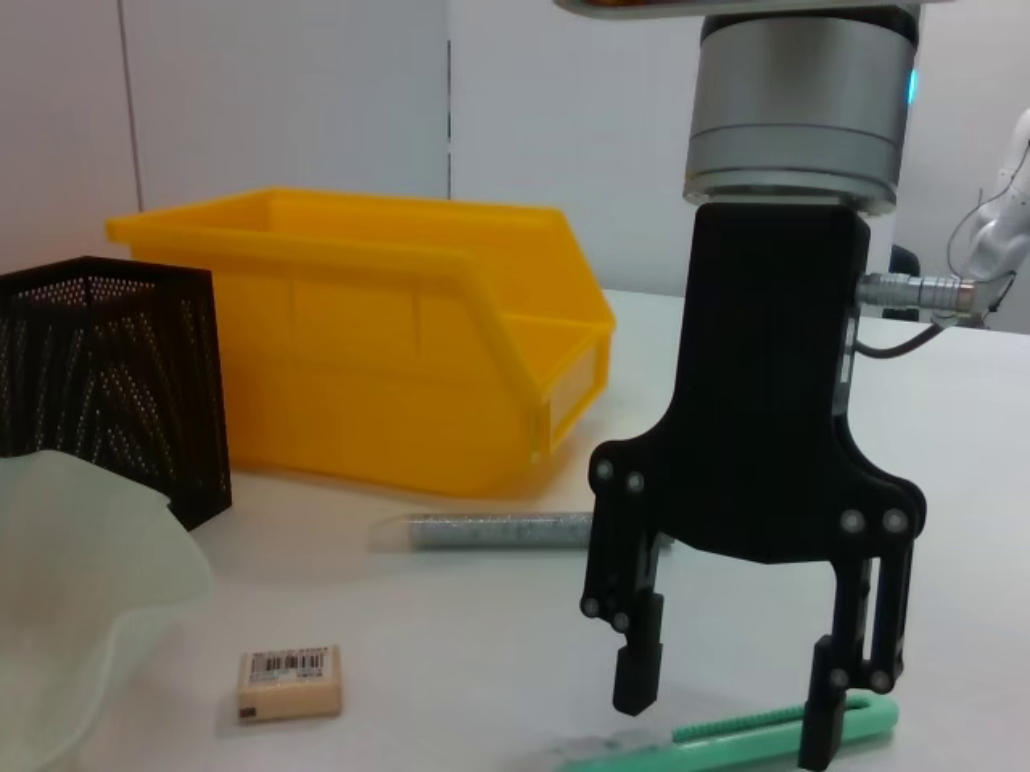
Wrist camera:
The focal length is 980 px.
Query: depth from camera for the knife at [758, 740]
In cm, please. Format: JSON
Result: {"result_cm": 29.4}
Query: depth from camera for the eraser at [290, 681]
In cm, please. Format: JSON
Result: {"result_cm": 30.7}
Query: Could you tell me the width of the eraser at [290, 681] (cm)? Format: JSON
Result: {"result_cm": 2.1}
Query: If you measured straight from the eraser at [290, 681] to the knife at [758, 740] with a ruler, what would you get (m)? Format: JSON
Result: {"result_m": 0.143}
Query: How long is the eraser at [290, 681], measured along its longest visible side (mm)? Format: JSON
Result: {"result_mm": 32}
